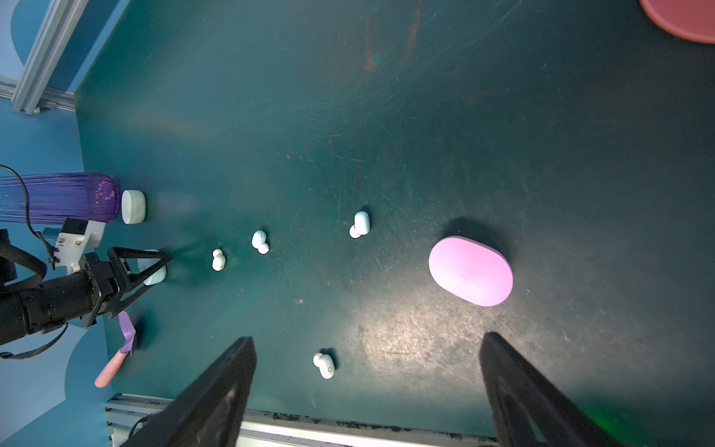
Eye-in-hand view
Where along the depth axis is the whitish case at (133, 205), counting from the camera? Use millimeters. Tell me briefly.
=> 460 mm, roughly.
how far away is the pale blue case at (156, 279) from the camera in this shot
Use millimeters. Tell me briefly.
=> The pale blue case at (156, 279) sits about 429 mm away.
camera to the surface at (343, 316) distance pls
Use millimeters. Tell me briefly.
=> I'd say 268 mm.
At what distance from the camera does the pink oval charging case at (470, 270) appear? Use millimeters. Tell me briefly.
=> That's 182 mm.
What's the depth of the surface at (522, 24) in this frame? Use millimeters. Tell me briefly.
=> Looks like 188 mm.
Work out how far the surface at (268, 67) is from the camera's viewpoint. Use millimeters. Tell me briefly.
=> That's 316 mm.
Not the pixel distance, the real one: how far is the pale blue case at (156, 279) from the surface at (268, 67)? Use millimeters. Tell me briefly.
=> Somewhere around 381 mm.
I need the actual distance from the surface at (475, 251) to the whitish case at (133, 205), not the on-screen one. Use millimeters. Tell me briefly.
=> Somewhere around 573 mm.
